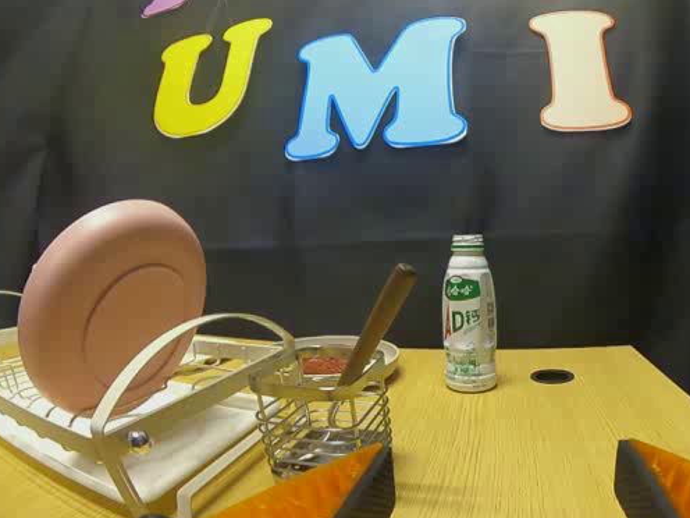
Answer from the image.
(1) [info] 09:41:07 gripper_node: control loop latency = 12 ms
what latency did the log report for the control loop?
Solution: 12 ms
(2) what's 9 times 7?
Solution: it's 63
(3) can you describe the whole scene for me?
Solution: a light wooden table stands in front of a dark cloth backdrop with big colourful letters on it. on the table there's a dish rack holding a pink plate, a wire basket with a wooden-handled utensil in it, and a white and green bottle. orange and black gripper fingers poke in at the bottom edge.
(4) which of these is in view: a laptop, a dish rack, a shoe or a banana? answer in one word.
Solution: rack
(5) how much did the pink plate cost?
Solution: i can't tell the price of the plate from a photo.
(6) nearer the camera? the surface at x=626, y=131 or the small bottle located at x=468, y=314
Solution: The small bottle located at x=468, y=314.
